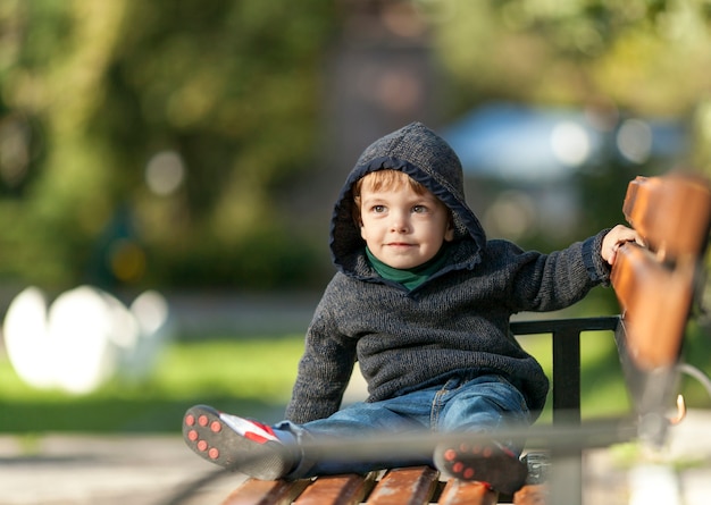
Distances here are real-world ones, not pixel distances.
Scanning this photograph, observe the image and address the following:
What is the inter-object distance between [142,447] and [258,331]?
11421 millimetres

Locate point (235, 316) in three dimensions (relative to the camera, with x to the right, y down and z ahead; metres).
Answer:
(-1.43, 0.76, 27.24)

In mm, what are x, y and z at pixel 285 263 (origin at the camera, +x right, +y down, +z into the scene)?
(-1036, 168, 33882)

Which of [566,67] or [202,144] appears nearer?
[202,144]

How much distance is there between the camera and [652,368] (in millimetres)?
3791

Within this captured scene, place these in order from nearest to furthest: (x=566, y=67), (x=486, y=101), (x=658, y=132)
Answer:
(x=658, y=132)
(x=566, y=67)
(x=486, y=101)

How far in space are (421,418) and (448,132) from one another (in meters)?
38.9

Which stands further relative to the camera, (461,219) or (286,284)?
(286,284)

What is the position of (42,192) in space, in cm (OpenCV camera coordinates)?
(-420, -81, 3067)

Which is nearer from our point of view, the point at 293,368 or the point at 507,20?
the point at 507,20

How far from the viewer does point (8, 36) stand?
30.1 m

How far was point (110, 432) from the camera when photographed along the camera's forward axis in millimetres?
13409

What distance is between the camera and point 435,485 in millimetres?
5042

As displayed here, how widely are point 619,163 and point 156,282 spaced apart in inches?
652

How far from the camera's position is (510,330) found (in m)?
5.82

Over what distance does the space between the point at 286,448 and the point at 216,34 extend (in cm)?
2886

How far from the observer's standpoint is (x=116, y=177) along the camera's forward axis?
1266 inches

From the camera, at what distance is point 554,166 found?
37.6 metres

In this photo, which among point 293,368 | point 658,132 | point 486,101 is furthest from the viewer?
point 486,101

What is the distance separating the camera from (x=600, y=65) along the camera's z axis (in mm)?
38184

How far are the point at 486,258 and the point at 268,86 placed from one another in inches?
1178

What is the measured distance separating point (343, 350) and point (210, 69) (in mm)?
27269

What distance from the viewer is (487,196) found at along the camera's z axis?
152ft
